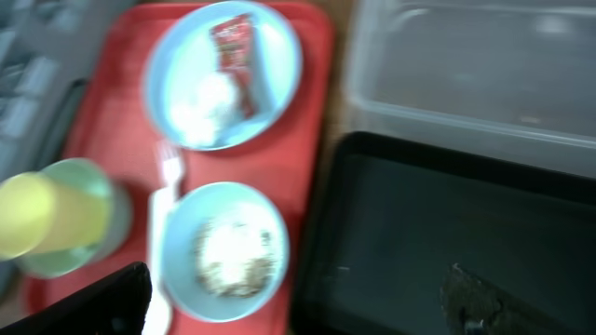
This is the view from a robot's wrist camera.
left-right and up-down from the gripper's centerline to the pale blue plate near column 182, row 60: 14.1 centimeters left; 3.6 centimeters up
L/R of the dull-yellow cup near column 52, row 215 w.r.t. gripper: left
required vertical TCP shift to the red wrapper near column 230, row 33, wrist frame: 6.8 centimeters up
the red wrapper near column 230, row 33 side relative to gripper (left/right): left
